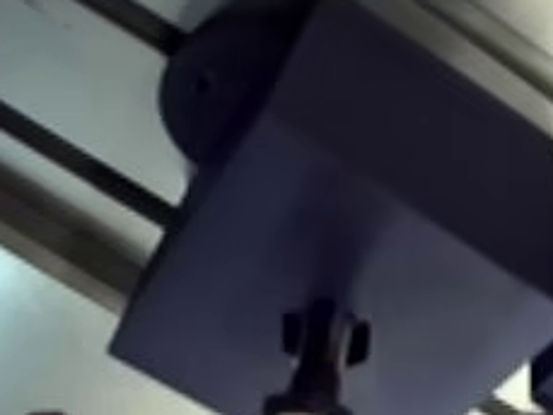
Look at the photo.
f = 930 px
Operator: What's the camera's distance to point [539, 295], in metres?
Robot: 0.175 metres
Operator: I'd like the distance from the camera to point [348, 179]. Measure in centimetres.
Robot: 17.0 centimetres
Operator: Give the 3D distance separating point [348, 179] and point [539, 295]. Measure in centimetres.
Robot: 4.4 centimetres
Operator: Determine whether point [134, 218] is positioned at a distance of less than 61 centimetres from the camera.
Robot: yes
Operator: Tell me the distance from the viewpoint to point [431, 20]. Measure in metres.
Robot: 0.222 metres
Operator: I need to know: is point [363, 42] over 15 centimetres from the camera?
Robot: yes
